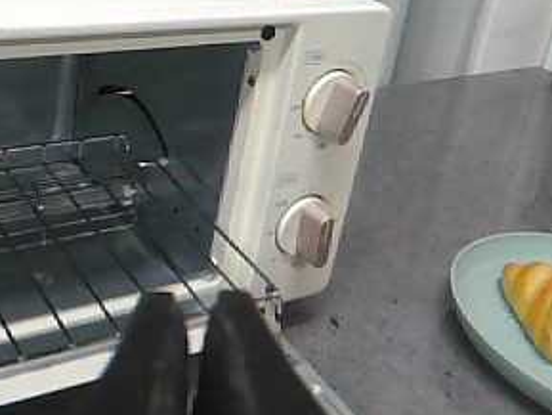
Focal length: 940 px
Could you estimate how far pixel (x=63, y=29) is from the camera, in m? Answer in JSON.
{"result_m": 0.371}

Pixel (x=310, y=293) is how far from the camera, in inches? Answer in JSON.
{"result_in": 21.8}

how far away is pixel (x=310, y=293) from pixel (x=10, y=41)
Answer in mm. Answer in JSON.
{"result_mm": 256}

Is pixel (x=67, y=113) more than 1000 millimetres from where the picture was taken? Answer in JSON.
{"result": false}

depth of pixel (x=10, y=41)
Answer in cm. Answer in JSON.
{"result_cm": 36.1}

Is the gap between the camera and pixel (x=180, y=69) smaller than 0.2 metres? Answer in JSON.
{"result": false}

